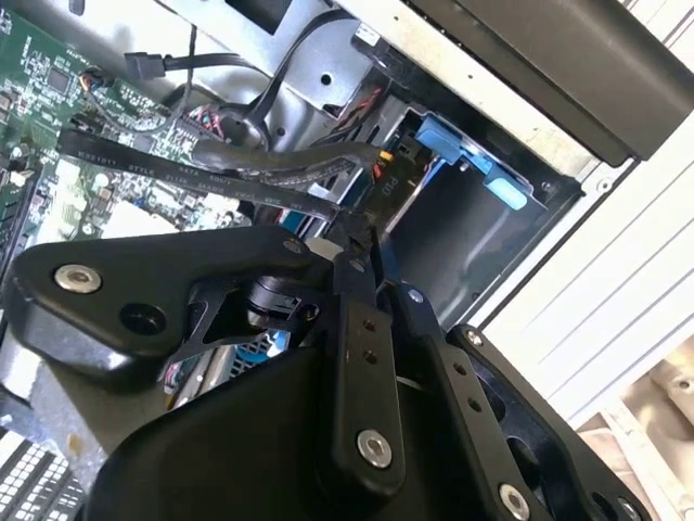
**Need depth of the surface at (626, 94) from the camera.
1) 6.1 cm
2) 2.8 cm
3) 13.3 cm**
3

**Need depth of the surface at (124, 366) from the camera.
1) 4.0 cm
2) 6.3 cm
3) 2.5 cm
4) 1.6 cm**
2

**Need depth of the surface at (229, 75) from the camera.
1) 27.3 cm
2) 117.9 cm
3) 56.7 cm
4) 13.1 cm**
1

